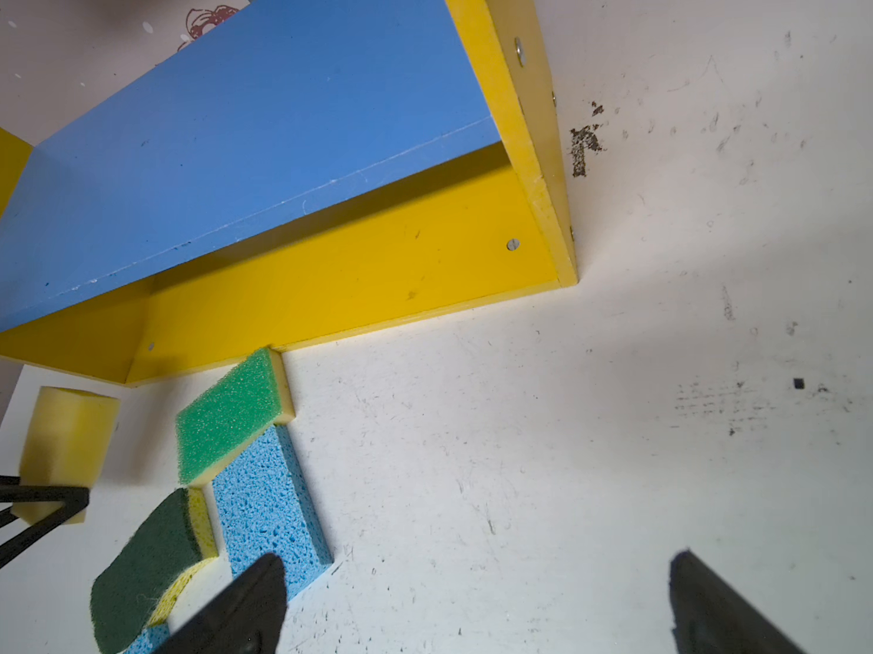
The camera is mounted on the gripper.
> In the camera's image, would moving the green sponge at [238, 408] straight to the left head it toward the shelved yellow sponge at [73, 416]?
Yes
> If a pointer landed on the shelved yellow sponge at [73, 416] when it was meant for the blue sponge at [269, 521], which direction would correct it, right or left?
Right
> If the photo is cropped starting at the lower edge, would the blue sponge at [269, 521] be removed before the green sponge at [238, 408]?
Yes
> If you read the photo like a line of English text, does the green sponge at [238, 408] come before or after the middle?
Before
